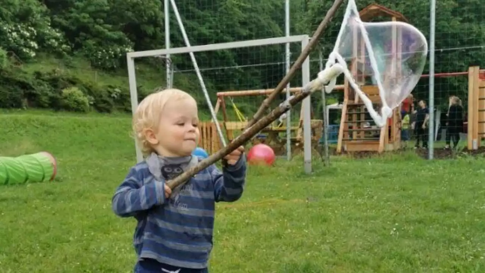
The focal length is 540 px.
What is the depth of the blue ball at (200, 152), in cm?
918.8
